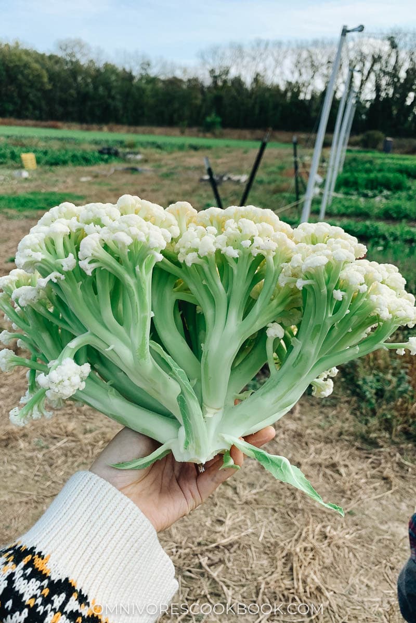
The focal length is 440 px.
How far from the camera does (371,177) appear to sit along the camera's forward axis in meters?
14.1

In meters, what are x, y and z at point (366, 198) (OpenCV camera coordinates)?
(4.60, -3.29, 12.78)

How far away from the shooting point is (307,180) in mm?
10992

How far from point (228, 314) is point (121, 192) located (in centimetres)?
515

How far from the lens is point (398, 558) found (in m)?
2.21

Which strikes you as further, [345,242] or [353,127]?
[353,127]

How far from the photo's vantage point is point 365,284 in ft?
3.53

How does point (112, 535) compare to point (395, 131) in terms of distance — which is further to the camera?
point (395, 131)

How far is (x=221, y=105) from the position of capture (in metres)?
7.70

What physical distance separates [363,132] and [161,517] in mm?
18591

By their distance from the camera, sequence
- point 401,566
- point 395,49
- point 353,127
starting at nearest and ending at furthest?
point 401,566
point 395,49
point 353,127

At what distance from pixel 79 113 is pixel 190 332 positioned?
512 cm

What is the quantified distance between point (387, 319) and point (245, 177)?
24.9ft

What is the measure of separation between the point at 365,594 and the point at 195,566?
2.62 feet

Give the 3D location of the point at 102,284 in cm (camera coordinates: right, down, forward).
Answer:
(-25, -6, 106)

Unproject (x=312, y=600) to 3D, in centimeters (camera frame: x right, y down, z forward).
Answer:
(47, 130, 197)

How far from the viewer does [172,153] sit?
6.73m

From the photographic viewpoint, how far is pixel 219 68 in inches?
297

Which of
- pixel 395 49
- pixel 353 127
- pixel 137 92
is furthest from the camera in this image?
pixel 353 127

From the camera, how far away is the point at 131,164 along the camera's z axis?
6.13m

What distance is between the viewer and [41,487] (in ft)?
8.31

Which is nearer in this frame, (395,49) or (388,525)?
(388,525)

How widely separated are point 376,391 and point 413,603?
2.09 meters
